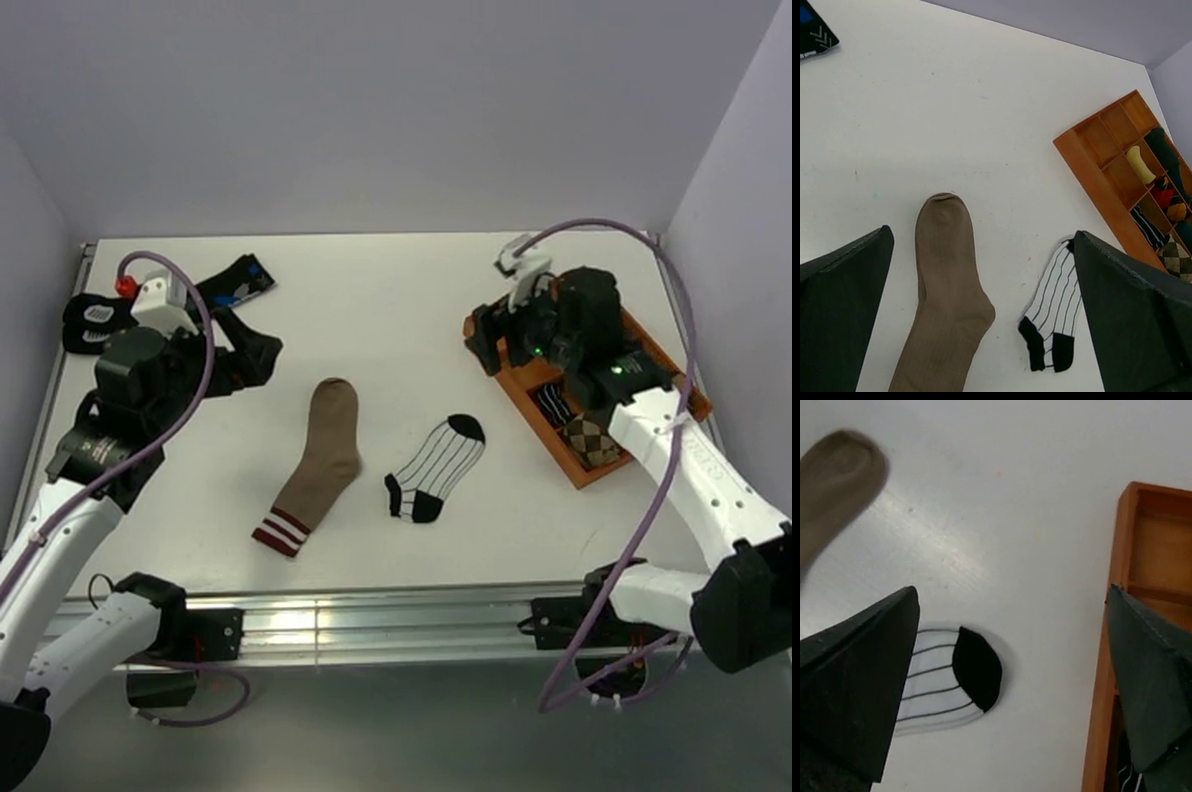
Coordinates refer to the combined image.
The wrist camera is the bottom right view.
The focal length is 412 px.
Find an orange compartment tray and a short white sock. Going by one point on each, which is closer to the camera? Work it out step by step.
Orange compartment tray: at (1178, 548), depth ≈ 37.8 cm
Short white sock: at (964, 668), depth ≈ 33.3 cm
Comparison: 33.3 < 37.8
Closer to the camera: short white sock
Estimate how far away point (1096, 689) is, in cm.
34.1
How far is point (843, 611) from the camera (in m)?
0.364
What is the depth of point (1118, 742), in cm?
32.3
